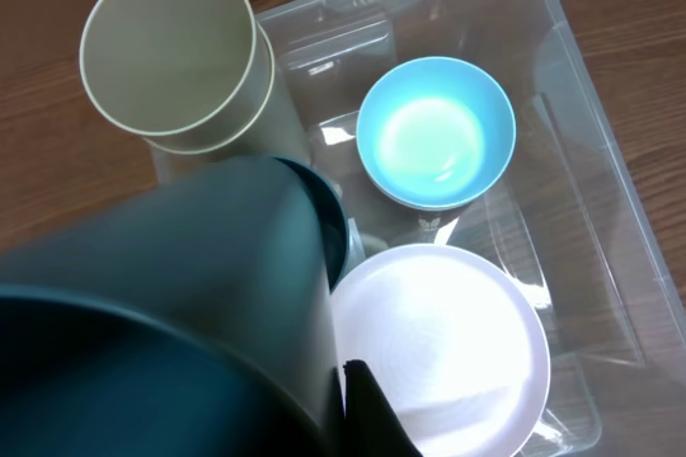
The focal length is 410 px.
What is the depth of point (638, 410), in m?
0.301
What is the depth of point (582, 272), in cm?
31.7
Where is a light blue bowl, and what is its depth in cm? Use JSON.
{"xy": [436, 128], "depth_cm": 35.9}
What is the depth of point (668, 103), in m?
0.367
